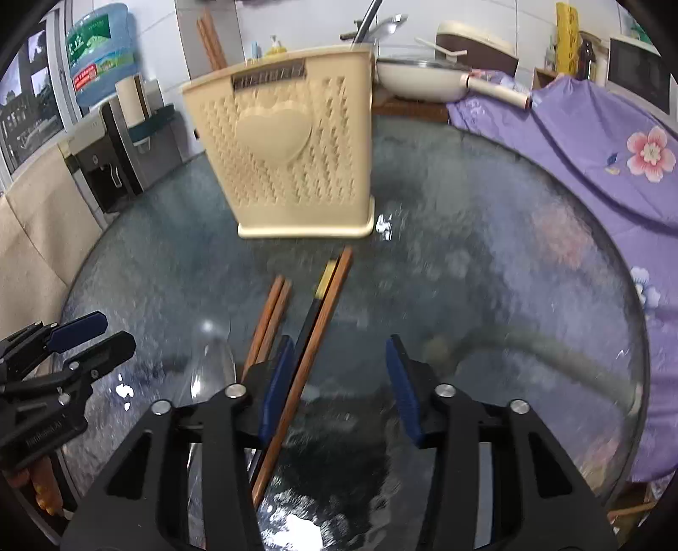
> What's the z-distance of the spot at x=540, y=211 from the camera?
23.8cm
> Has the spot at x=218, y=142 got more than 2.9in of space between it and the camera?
Yes
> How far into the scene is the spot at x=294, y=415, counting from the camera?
13.4cm
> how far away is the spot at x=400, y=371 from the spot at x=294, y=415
7.9cm
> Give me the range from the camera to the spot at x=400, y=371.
9.0cm
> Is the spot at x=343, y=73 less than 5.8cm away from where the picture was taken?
No
